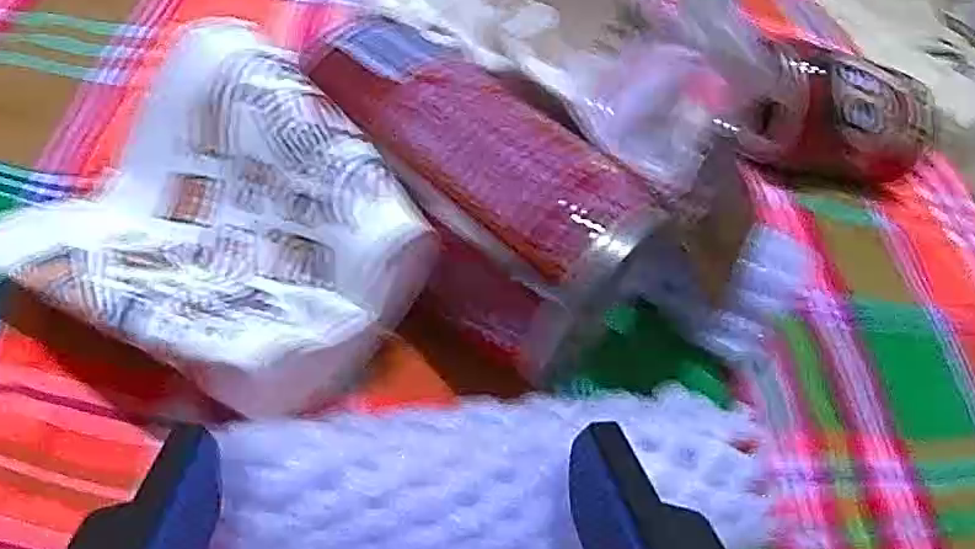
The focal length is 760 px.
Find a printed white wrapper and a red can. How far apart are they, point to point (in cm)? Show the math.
Printed white wrapper: pixel (255, 243), depth: about 15.3 cm
Red can: pixel (842, 115), depth: about 24.3 cm
Gap in the image plane: about 20.1 cm
Depth gap = 24.3 - 15.3 = 9.0 cm
Distance = sqrt(gap in the image plane^2 + depth gap^2) = sqrt(20.1^2 + 9.0^2) = 22.0 cm
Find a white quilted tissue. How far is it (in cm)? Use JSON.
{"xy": [418, 510], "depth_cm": 11.6}
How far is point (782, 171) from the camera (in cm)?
26.9
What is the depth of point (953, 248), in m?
0.26
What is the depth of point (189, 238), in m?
0.16
